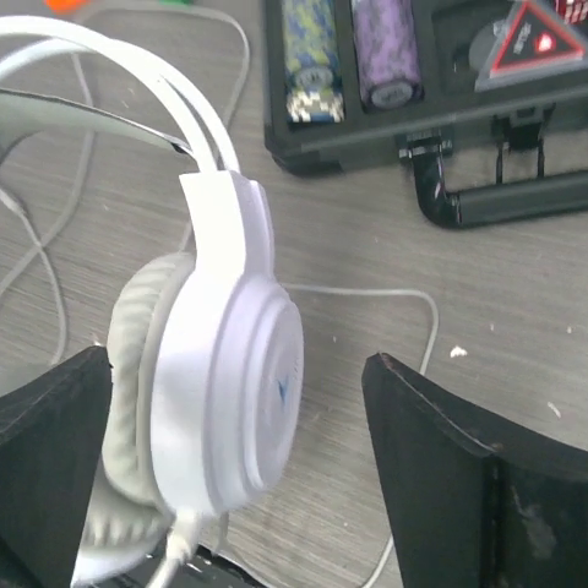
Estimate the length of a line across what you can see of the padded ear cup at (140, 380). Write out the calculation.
Real size ≈ 8.4 cm
Endpoints: (126, 496), (156, 259)
Size in the image = √((156 - 126)² + (496 - 259)²) = 239 px
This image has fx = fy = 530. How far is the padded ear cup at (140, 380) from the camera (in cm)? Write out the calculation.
Depth = focal length × real size / size in the image = 530 × 8.4 / 239 = 18.6 cm
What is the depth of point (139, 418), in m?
0.173
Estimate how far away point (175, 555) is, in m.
0.183
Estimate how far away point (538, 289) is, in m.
0.343
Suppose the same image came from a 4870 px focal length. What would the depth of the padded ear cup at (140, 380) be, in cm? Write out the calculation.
Depth = focal length × real size / size in the image = 4870 × 8.4 / 239 = 171.2 cm
